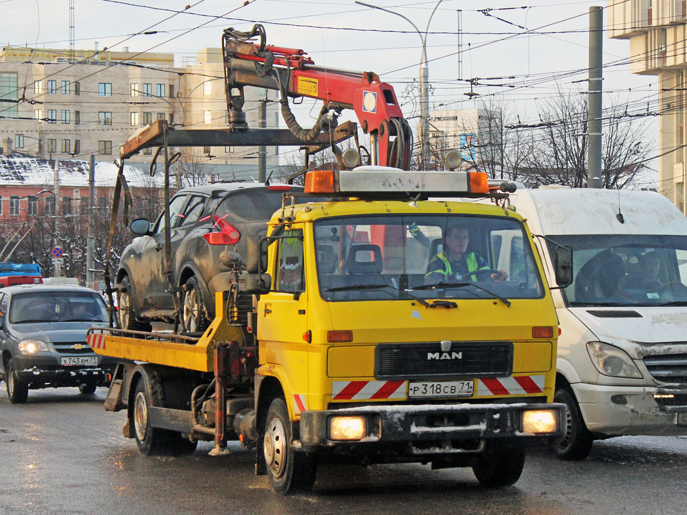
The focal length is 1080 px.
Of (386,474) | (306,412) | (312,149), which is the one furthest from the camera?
(312,149)

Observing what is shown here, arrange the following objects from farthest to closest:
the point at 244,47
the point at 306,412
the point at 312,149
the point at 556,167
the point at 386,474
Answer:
1. the point at 556,167
2. the point at 244,47
3. the point at 312,149
4. the point at 386,474
5. the point at 306,412

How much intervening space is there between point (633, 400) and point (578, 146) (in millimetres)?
21482

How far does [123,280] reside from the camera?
12644 mm

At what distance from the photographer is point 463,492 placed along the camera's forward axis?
26.6 feet

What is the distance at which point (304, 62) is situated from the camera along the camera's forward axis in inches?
583

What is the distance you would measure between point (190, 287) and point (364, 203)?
3.18 metres

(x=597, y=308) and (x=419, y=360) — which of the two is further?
(x=597, y=308)

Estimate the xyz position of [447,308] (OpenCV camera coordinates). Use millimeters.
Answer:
(707, 342, 7347)

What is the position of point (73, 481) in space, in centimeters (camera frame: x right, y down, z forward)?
(-219, 181, 879)

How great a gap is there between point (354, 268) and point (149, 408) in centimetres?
367

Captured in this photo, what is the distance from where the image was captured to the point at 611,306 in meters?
9.77

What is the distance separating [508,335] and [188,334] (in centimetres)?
349

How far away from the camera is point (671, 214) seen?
10.7 meters

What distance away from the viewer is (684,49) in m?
44.1

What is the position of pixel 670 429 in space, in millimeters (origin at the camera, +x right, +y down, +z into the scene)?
(2722, 1428, 9020)

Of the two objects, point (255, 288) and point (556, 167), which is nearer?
point (255, 288)

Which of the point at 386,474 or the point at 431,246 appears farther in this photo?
the point at 386,474

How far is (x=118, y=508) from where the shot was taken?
24.8 feet

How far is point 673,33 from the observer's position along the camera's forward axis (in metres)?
44.6

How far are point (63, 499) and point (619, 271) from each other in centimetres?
538

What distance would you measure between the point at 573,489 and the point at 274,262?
2.83m

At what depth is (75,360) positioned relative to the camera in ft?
54.1
